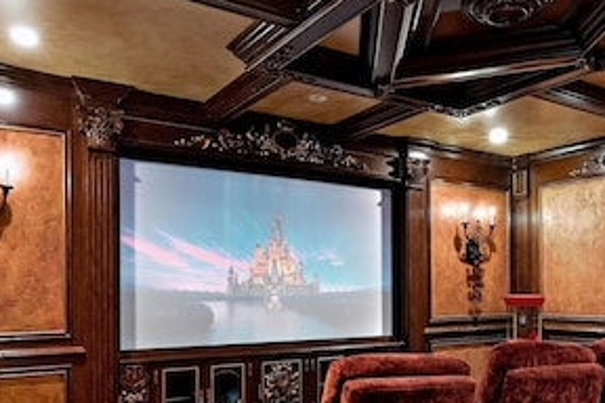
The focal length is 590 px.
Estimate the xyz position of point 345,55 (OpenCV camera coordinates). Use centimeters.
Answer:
(30, -88, 384)

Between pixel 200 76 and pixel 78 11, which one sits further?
pixel 200 76

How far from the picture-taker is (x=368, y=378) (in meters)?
1.98

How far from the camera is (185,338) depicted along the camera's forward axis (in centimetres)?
461

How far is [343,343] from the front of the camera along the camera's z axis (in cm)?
513

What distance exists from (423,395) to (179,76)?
301cm

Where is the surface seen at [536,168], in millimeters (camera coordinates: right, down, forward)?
(2540, -337, 6168)

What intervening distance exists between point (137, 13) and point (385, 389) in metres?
2.39

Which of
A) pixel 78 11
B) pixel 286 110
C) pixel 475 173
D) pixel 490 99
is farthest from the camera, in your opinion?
pixel 475 173

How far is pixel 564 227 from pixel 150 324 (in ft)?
13.4

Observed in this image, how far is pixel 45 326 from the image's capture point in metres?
4.08

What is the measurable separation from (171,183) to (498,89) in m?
2.53

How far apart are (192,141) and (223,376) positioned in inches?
73.0

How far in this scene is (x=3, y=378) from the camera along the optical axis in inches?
153

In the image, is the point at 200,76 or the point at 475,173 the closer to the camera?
the point at 200,76

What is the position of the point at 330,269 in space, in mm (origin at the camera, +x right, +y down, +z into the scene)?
(279, 634, 5262)

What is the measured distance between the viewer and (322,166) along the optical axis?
5.30 m

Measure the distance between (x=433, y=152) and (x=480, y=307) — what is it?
169cm

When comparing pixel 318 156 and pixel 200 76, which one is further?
pixel 318 156

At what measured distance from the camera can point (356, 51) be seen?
3777mm

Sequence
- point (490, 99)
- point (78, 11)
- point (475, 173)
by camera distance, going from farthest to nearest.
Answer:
point (475, 173) → point (490, 99) → point (78, 11)

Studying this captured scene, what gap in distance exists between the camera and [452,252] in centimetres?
587

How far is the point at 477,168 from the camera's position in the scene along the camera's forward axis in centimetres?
618
